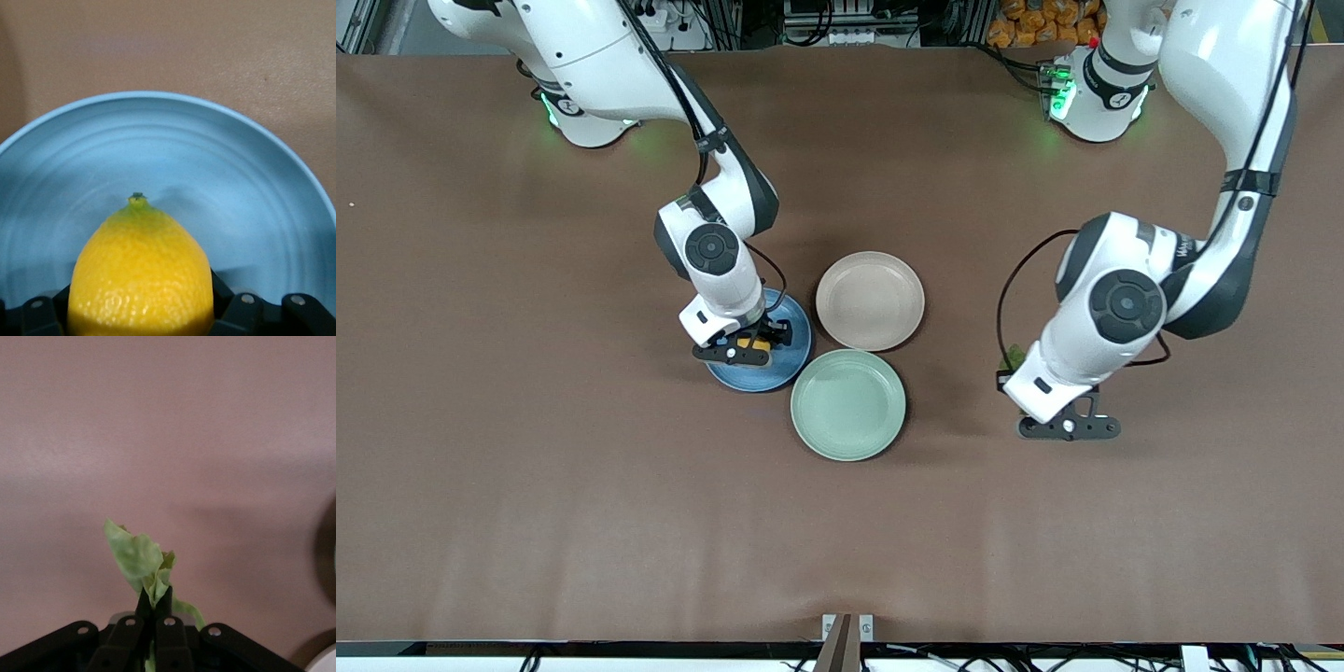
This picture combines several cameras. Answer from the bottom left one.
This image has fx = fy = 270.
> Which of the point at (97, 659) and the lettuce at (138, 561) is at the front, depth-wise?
the point at (97, 659)
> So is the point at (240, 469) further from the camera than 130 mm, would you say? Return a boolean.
true
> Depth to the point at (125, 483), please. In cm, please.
approximately 31 cm
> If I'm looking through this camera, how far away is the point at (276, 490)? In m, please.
approximately 0.30 m
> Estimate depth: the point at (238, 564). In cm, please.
approximately 32 cm
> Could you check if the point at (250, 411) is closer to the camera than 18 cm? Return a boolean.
false
